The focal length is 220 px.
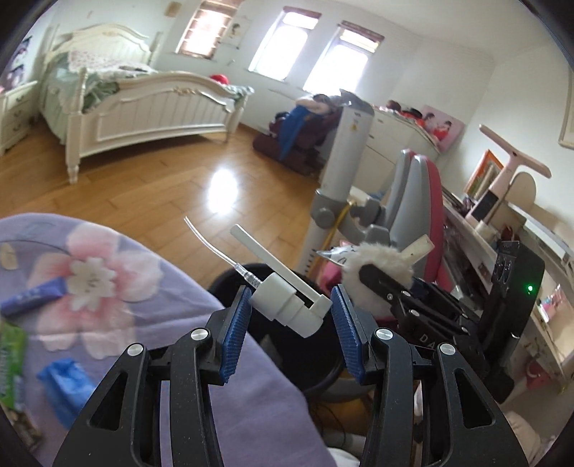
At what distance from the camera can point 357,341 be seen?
2.98 inches

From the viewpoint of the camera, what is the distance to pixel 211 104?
1.696 metres

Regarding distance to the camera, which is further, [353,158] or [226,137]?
[226,137]

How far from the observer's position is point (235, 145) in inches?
92.18

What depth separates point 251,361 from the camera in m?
0.177

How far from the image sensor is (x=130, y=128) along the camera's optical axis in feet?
3.529

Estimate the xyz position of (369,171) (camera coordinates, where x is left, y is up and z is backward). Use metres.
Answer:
(-0.759, 0.639, -1.923)

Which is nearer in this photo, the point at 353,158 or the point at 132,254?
the point at 132,254

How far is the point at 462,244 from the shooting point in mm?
321

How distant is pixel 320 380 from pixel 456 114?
9.002ft

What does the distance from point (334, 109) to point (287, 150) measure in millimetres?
708

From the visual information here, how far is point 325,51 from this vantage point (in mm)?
2276

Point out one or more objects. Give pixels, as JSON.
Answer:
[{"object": "dark blue tube", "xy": [31, 298]}, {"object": "thin clear dip tube", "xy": [214, 249]}, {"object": "green gum packet", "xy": [11, 363]}]

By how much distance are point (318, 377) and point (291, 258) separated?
89.9cm

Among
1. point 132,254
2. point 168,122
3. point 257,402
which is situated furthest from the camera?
point 168,122

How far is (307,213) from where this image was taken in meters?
1.780

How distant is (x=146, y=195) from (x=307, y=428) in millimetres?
1324

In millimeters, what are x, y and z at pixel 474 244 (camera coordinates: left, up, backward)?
(-325, -8, -287)
